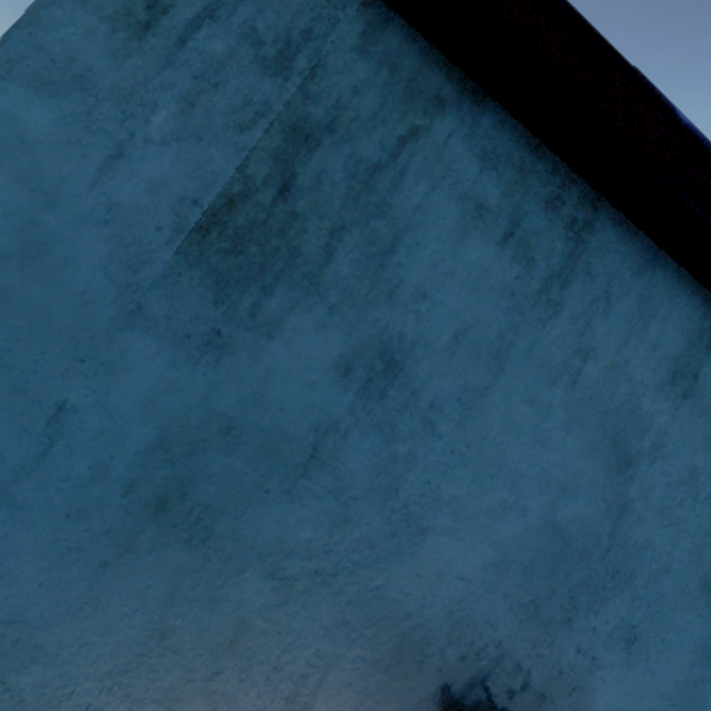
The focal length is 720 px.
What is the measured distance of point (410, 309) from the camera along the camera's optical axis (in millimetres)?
1612

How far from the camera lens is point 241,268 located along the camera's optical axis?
146 centimetres

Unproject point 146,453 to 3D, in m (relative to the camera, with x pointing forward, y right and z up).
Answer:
(1.43, -0.40, -0.17)

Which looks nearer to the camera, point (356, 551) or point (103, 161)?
point (103, 161)

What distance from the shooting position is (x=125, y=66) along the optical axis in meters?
1.32

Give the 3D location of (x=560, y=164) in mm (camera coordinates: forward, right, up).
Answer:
(1722, 494, 472)

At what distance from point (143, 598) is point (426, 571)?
0.59 m

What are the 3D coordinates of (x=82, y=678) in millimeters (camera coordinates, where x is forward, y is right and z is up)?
(1440, -501, -565)

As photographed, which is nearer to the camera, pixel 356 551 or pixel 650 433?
pixel 356 551

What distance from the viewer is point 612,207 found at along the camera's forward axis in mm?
1791

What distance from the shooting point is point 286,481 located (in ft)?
5.07

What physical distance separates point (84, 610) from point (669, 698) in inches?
54.9

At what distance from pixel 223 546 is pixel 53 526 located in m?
0.32

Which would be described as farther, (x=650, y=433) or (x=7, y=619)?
(x=650, y=433)

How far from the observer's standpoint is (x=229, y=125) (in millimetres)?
1414

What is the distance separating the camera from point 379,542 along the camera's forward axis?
1639 mm

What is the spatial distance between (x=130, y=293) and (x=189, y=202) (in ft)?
0.69

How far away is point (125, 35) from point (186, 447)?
0.82 meters

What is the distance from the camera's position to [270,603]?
1.56 m

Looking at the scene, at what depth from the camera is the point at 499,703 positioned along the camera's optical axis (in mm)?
1789

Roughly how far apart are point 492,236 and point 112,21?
3.12ft

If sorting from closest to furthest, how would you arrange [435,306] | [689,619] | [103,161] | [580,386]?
[103,161]
[435,306]
[580,386]
[689,619]

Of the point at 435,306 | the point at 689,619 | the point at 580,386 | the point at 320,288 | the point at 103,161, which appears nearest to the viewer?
the point at 103,161
